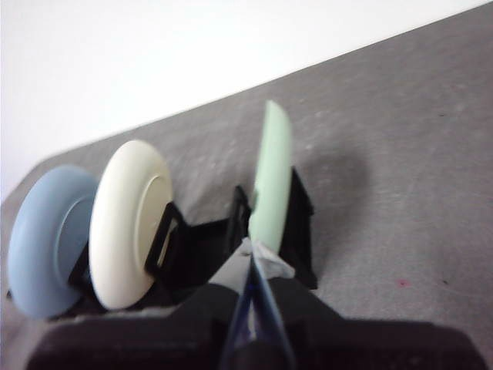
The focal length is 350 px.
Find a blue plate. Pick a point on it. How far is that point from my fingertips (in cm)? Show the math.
Where the fingertips would meet: at (252, 251), depth ≈ 13.4 cm
Blue plate: at (50, 231), depth ≈ 39.3 cm
Forward = object depth − fingertip depth = 39.3 − 13.4 = 25.9 cm
Right of the fingertips ≈ -22.7 cm
Down from the fingertips ≈ 2.8 cm
Total distance = √(forward² + right² + down²) = √(25.9² + (-22.7)² + 2.8²) = 34.6 cm
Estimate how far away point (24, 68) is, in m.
0.83
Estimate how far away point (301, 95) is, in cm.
65.8
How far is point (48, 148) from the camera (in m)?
1.00
